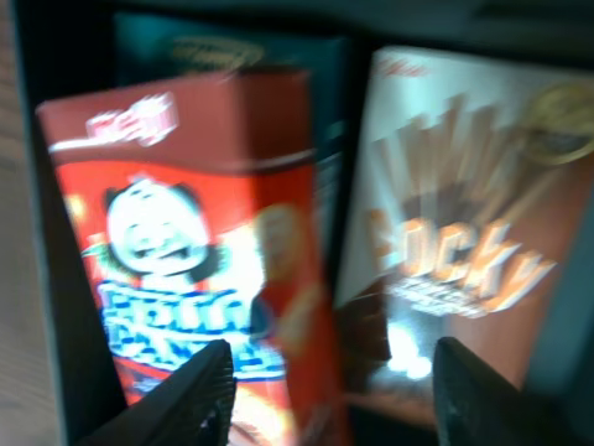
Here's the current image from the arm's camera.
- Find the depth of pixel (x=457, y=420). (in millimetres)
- 73 millimetres.
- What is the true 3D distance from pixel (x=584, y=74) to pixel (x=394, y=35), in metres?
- 0.059 metres.
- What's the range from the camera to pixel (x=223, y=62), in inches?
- 5.2 inches.
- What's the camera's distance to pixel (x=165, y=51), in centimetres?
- 13.7 centimetres.
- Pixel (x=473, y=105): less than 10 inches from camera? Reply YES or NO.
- YES.
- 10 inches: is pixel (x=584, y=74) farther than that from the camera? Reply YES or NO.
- NO.
